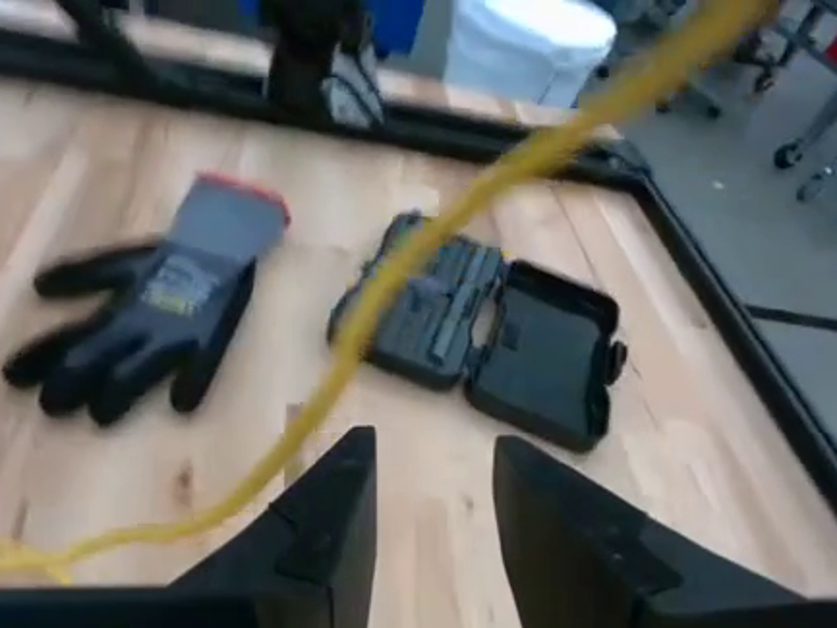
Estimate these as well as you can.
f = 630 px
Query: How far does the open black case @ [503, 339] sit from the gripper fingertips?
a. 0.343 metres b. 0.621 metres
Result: a. 0.343 metres
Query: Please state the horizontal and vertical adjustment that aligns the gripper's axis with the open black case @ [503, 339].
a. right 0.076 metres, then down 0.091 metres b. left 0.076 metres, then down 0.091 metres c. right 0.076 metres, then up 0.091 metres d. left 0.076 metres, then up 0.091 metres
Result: a. right 0.076 metres, then down 0.091 metres
